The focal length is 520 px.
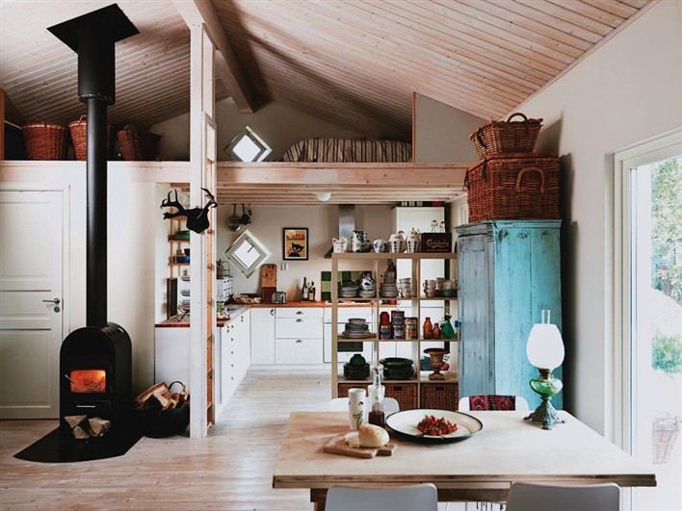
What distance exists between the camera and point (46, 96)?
5.31 meters

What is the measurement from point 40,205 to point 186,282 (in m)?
1.57

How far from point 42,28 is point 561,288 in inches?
176

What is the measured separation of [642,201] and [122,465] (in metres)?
3.80

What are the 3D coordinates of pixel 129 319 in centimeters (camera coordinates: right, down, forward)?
(-201, 61, 495)

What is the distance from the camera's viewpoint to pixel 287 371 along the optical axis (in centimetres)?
721

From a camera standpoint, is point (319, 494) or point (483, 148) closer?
point (319, 494)

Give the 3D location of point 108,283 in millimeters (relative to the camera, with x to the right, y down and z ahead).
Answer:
(-2221, 267, 4957)

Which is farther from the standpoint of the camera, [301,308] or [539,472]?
[301,308]

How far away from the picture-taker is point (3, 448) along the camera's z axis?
4.15 m

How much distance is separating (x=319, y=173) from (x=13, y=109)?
3.25 metres

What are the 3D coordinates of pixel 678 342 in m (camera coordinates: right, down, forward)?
(1.55, 0.40, 2.38)

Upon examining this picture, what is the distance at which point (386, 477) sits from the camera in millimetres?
1817

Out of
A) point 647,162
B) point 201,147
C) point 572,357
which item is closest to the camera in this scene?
point 647,162

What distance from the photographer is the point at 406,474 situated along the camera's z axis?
71.7 inches

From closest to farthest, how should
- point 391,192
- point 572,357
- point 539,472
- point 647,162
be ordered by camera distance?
point 539,472 < point 647,162 < point 572,357 < point 391,192

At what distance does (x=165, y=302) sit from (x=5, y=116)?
250 cm

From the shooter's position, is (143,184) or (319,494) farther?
(143,184)

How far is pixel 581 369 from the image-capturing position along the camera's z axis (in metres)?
3.09

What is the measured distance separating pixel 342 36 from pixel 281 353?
454cm

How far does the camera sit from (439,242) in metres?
4.70

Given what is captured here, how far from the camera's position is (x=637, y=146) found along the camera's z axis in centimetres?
258

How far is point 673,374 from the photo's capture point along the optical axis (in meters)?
2.41
